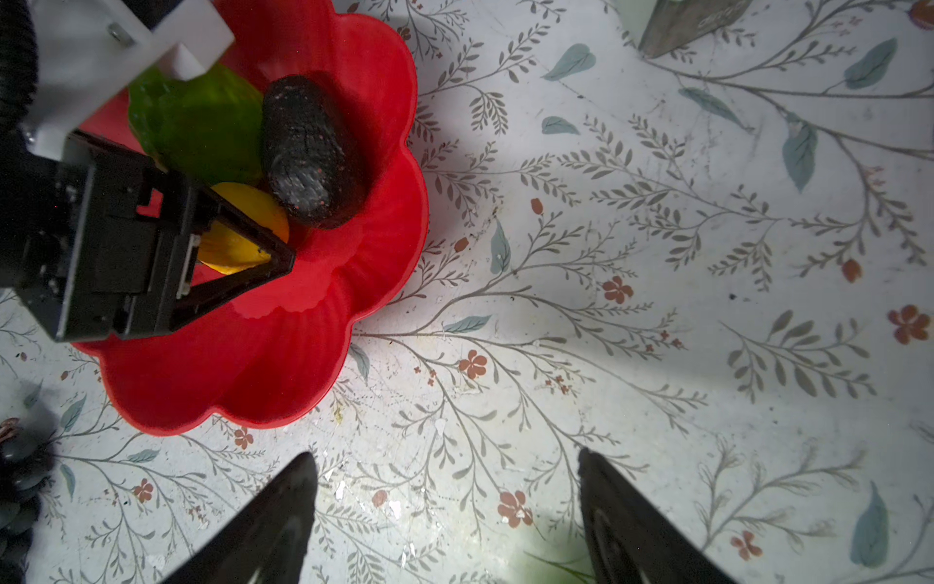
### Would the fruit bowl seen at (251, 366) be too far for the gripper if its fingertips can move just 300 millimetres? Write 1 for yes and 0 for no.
0

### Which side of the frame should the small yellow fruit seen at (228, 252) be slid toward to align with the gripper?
right

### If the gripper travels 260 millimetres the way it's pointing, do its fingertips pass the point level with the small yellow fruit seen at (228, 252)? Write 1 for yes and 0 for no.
1

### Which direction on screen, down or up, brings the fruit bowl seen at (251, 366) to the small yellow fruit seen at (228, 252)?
up

